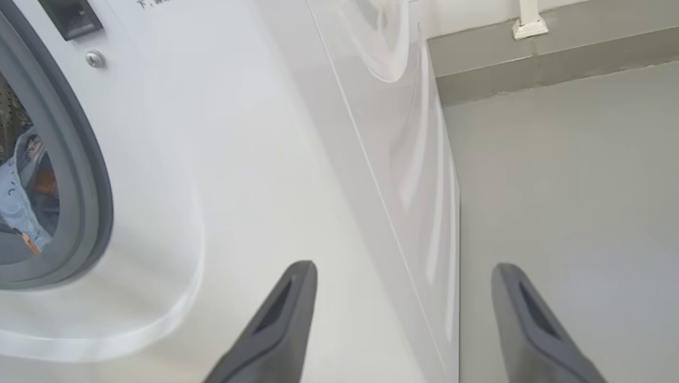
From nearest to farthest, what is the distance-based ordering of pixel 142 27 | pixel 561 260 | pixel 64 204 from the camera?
pixel 142 27, pixel 64 204, pixel 561 260

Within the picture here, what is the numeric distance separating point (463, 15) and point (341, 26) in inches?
28.12

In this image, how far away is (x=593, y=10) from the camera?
0.777 metres

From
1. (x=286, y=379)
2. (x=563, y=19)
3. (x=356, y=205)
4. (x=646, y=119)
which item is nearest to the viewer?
(x=286, y=379)

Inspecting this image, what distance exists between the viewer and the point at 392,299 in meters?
0.261

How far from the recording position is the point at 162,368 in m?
0.367

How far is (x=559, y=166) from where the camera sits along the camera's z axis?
1.999 feet

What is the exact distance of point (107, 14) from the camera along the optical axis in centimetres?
19.6

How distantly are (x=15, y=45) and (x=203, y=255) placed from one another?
0.435 ft

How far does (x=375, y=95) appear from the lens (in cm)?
28.4

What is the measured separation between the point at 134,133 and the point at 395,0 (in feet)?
0.815

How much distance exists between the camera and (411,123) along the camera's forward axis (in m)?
0.381

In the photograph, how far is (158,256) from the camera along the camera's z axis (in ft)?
0.981

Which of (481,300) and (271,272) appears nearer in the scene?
(271,272)

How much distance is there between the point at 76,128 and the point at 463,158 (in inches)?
22.14

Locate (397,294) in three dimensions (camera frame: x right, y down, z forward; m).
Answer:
(0.036, 0.063, 0.269)

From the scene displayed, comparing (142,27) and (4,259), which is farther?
(4,259)

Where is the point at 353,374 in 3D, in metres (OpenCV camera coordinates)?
(0.012, 0.132, 0.319)

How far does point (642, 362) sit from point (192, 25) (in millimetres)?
453

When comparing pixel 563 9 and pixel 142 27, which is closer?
pixel 142 27

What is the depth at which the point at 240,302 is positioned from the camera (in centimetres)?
28.5

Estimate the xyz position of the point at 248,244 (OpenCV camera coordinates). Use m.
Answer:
(-0.048, 0.029, 0.246)

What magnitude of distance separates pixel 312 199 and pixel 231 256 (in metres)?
0.070
